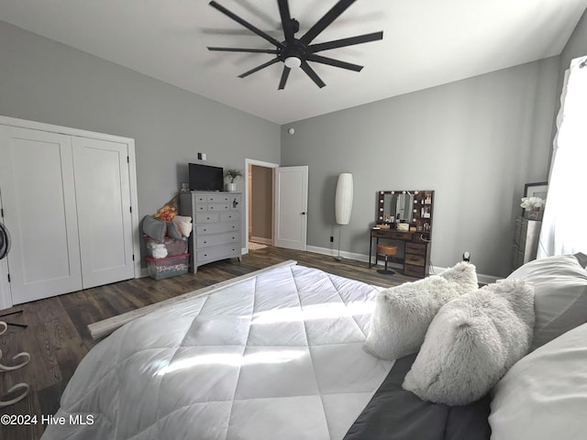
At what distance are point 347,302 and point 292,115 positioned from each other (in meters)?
4.33

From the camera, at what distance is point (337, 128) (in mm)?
4508

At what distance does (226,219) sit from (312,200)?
197 centimetres

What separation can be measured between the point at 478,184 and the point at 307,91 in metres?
2.92

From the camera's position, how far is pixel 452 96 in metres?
3.35

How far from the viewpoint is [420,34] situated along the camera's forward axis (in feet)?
7.67

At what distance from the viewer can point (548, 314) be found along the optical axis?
2.33 feet

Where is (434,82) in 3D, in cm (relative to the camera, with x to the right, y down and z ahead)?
(209, -204, 334)

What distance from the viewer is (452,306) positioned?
28.4 inches

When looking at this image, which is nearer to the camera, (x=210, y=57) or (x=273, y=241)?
(x=210, y=57)

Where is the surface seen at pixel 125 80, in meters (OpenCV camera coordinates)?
(-2.29, -1.91, 3.07)

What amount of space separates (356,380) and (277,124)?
17.6ft

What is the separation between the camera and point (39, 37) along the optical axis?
246 cm

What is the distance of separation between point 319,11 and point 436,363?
9.10 ft

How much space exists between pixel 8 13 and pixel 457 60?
4.82m

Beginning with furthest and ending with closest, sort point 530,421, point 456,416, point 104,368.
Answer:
point 104,368, point 456,416, point 530,421

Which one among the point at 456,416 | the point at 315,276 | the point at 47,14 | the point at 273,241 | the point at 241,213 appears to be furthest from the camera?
the point at 273,241

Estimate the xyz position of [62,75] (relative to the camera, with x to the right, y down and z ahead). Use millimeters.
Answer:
(-2681, -1679, 2619)

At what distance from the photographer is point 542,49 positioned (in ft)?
8.55

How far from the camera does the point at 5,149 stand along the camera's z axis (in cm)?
232

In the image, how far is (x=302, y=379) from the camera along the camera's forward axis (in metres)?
0.75

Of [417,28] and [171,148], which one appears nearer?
[417,28]

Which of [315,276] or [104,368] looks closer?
[104,368]
